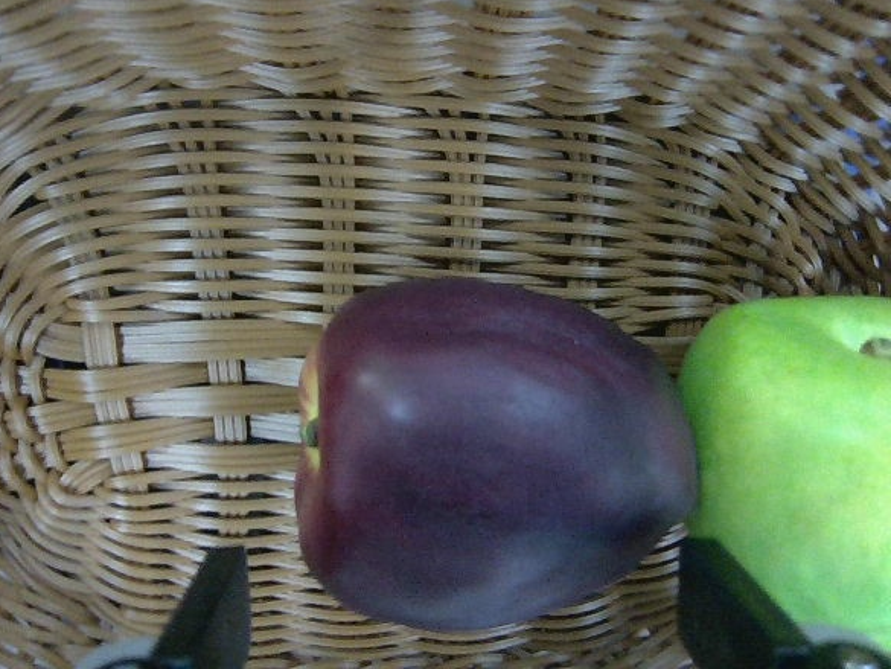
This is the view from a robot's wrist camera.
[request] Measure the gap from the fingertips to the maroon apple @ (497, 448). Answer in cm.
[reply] 4.0 centimeters
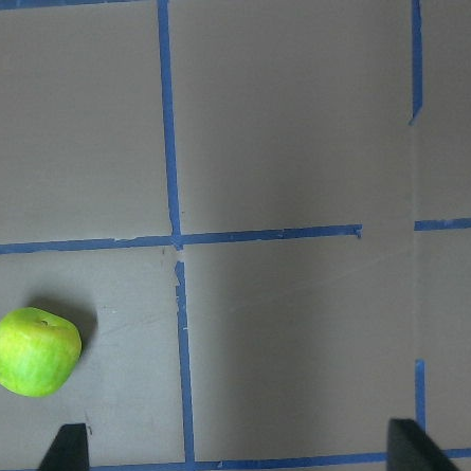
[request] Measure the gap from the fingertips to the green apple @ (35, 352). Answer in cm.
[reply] 31.5 centimeters
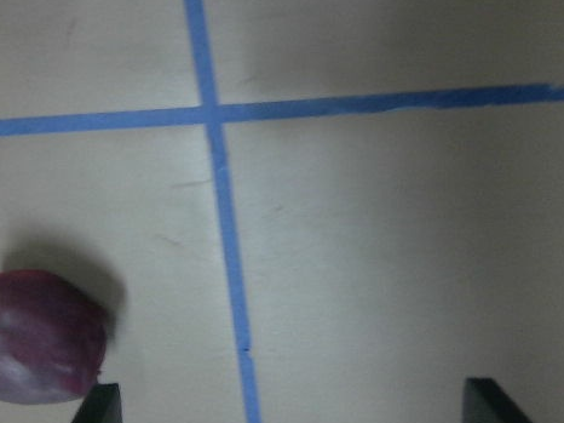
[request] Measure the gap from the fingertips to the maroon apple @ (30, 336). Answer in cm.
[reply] 19.6 centimeters
